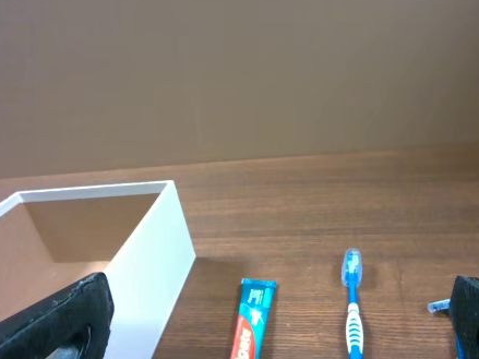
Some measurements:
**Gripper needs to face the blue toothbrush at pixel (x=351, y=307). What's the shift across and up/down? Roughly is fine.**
Right 5 centimeters, down 17 centimeters.

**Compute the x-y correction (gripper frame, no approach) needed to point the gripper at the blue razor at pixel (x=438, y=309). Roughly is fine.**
Right 13 centimeters, down 17 centimeters.

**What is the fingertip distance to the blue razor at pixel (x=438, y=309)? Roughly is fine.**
26 centimeters.

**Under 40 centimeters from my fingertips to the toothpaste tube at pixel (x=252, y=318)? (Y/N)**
Y.

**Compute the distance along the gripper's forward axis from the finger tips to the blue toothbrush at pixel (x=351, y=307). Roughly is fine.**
15 centimeters.

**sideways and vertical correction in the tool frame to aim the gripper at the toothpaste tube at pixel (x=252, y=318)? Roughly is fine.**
Left 3 centimeters, down 17 centimeters.

